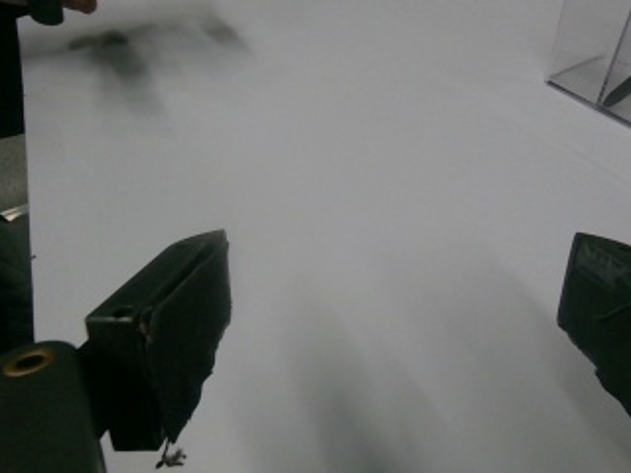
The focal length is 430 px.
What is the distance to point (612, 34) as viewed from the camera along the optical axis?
20.9 cm

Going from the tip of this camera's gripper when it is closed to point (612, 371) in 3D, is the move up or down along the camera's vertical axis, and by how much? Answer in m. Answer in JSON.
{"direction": "down", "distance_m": 0.019}

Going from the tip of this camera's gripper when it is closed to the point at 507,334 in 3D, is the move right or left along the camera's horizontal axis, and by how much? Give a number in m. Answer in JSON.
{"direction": "right", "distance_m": 0.052}

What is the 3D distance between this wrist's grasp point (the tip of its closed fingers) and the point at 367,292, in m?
0.067

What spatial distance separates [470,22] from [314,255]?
26.3cm

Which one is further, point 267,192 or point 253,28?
point 253,28

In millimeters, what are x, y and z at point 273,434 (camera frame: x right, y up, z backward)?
(-14, -65, -143)

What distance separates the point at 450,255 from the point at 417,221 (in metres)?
0.025

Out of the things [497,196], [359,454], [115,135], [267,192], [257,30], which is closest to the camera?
[359,454]

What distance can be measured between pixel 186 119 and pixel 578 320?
10.64 inches

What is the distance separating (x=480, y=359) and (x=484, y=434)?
0.026m

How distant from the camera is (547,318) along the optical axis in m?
0.153

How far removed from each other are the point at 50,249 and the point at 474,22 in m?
0.336

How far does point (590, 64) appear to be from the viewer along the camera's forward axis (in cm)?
22.8

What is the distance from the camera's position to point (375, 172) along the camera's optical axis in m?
0.227

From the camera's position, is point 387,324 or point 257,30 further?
point 257,30

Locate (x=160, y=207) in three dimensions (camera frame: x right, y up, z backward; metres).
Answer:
(-0.081, 0.015, -0.234)

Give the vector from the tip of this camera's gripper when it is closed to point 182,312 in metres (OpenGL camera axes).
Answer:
(-0.041, -0.007, 0.036)

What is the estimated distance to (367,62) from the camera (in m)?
0.314

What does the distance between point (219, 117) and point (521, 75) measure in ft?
0.661

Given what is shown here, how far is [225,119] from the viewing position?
0.286 meters

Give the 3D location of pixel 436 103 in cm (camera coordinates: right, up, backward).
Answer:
(7.6, 8.4, -26.3)

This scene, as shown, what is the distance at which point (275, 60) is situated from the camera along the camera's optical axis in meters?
0.337

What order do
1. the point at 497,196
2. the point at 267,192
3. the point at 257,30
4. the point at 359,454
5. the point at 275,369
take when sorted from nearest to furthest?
the point at 359,454
the point at 275,369
the point at 497,196
the point at 267,192
the point at 257,30

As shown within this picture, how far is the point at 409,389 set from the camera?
0.475 ft

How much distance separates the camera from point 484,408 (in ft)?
0.445
